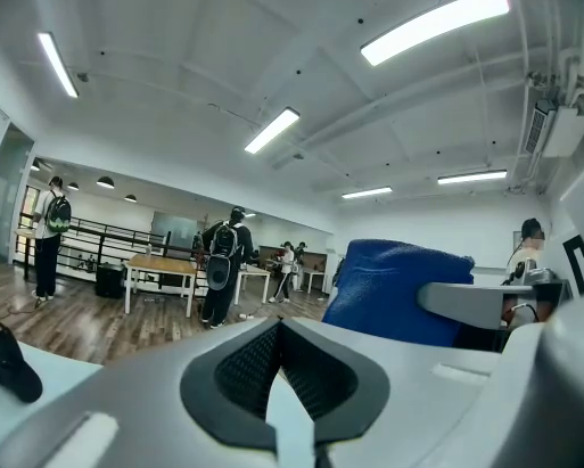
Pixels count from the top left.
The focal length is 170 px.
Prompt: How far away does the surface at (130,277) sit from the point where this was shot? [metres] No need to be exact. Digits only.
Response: 1.68

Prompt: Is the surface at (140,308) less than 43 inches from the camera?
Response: Nope

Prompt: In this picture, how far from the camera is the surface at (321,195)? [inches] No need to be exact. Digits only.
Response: 209

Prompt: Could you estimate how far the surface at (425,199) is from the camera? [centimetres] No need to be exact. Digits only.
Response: 376

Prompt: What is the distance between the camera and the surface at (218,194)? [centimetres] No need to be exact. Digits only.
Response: 340

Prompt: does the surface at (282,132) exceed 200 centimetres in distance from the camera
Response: Yep

